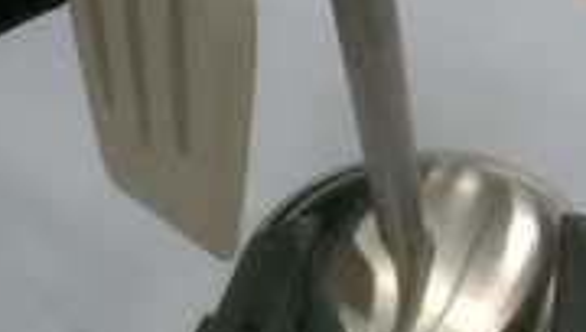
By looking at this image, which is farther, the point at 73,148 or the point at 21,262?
the point at 73,148

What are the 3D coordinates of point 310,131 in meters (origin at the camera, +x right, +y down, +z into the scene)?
(0.011, -0.018, 0.381)

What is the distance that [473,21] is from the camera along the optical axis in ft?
1.412

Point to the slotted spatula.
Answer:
[161,79]

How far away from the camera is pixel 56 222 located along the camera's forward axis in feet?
1.199

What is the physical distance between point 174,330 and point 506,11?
278 millimetres

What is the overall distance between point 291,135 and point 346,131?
3.0 centimetres

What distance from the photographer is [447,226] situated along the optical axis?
11.65 inches

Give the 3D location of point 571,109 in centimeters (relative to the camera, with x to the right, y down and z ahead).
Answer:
(14.1, -2.9, 34.8)

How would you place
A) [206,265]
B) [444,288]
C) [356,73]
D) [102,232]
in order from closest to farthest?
[356,73] < [444,288] < [206,265] < [102,232]

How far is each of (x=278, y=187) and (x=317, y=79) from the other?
9.3 centimetres

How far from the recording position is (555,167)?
1.045ft

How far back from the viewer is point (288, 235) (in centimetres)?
9.9

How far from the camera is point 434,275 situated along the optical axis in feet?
0.914

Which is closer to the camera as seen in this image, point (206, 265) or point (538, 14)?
point (206, 265)

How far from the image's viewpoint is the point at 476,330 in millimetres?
256

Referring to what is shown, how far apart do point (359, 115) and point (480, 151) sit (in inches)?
4.98

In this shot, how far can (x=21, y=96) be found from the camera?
1.526ft
